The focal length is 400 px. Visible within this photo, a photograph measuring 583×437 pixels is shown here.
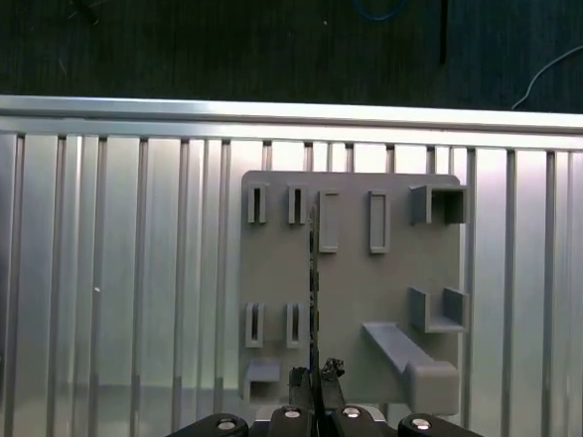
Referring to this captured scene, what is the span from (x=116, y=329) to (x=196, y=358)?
0.265 ft

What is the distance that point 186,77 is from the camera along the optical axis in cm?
120.1

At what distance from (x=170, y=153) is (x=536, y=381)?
0.417 meters

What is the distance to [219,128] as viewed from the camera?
14.86 inches

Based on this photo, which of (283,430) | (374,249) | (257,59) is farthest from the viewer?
(257,59)

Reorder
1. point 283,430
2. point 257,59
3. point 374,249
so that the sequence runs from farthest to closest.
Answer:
1. point 257,59
2. point 374,249
3. point 283,430

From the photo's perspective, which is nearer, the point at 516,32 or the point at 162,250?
the point at 162,250

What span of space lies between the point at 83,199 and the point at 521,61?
135.7cm

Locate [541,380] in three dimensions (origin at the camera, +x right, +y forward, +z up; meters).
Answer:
(0.243, 0.379, -0.158)

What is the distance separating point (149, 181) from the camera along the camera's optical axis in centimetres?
37.5

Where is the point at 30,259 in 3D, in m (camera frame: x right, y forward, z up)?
(-0.250, 0.370, -0.039)

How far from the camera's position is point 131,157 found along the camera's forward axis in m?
0.375

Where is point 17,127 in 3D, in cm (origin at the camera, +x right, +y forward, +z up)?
(-26.4, 37.2, 8.7)

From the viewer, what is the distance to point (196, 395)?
1.220 feet

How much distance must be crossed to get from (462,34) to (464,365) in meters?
1.181

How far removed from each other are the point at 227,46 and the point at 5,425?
1.117m

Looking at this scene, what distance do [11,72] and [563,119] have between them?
143.4 centimetres

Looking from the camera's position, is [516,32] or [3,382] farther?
[516,32]

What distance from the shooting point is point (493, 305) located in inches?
14.94

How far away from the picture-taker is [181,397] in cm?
37.2

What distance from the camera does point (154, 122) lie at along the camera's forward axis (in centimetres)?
37.8

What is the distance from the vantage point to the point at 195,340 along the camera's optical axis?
14.69 inches

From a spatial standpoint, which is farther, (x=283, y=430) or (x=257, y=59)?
(x=257, y=59)
